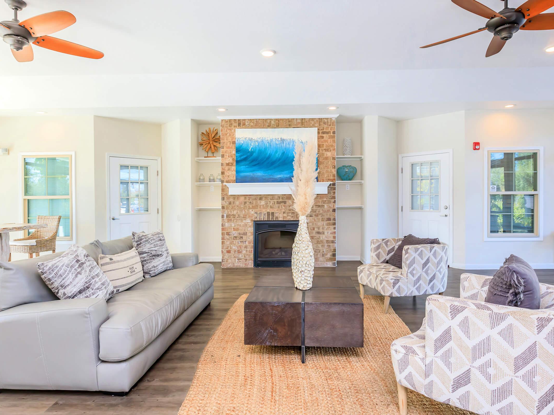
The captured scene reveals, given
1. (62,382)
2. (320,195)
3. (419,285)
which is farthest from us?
(320,195)

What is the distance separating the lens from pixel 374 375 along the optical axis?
6.86 ft

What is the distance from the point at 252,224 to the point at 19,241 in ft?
11.6

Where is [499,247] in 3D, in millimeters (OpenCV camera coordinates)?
(3610, 647, 5332)

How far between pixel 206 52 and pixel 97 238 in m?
3.53

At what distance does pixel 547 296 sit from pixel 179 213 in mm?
5349

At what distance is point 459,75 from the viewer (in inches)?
186

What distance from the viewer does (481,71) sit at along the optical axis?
469cm

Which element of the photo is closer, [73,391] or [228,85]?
[73,391]

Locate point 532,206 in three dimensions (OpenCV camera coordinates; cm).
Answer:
(415, -2, 534)

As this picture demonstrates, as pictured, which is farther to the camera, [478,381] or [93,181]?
[93,181]

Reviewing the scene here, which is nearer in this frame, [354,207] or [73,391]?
[73,391]

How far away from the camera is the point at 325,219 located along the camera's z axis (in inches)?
224

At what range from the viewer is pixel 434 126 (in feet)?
18.5

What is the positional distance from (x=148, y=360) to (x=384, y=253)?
267cm

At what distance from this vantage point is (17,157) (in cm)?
564

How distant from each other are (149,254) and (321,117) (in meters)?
3.70

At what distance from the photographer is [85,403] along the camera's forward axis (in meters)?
1.84

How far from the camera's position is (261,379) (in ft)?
6.78

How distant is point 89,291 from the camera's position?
2160mm

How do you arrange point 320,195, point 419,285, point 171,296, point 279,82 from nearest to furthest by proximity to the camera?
1. point 171,296
2. point 419,285
3. point 279,82
4. point 320,195

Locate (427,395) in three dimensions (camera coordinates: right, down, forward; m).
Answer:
(0.72, 0.90, 1.57)

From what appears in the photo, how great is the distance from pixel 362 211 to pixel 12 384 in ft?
17.2
